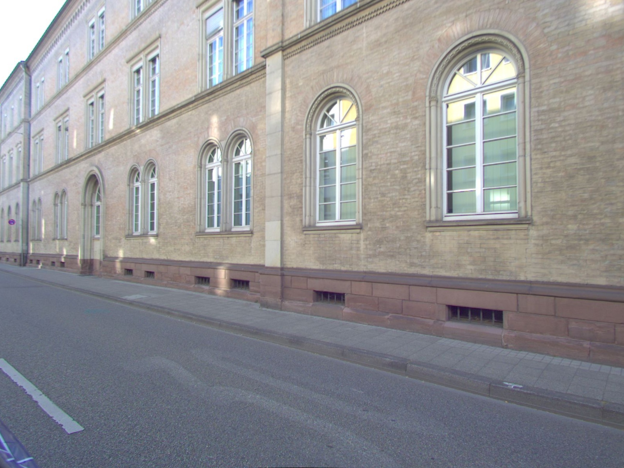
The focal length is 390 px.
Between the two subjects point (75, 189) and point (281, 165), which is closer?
point (281, 165)

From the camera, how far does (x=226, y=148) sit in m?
11.0

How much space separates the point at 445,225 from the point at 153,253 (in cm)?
1098

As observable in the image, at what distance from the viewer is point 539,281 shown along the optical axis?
5398mm

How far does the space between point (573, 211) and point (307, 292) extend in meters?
4.87

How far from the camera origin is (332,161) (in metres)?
8.88

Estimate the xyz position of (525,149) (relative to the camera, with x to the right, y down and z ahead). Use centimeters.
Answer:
(300, -115, 554)

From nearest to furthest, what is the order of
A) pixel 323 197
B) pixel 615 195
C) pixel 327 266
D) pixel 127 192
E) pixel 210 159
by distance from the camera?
pixel 615 195 < pixel 327 266 < pixel 323 197 < pixel 210 159 < pixel 127 192

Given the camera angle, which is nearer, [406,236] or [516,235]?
[516,235]

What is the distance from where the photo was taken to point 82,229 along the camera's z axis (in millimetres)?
19084

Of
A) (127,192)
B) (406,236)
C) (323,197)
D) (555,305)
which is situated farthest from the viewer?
(127,192)

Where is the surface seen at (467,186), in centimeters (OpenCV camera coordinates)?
(268, -80, 681)

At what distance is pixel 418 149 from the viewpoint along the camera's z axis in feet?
21.8

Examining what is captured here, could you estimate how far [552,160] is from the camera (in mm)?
5372

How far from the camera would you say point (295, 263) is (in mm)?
8582

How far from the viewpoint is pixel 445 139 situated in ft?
21.6

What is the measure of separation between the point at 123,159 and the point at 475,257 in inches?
580

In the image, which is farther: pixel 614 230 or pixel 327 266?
pixel 327 266

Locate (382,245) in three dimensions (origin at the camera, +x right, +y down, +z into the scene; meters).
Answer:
(1.28, 0.20, 7.08)

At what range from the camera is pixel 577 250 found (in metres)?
5.16

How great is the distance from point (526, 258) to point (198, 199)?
924 centimetres

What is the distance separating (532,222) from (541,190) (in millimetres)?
440

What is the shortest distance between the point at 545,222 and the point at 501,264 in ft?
2.64
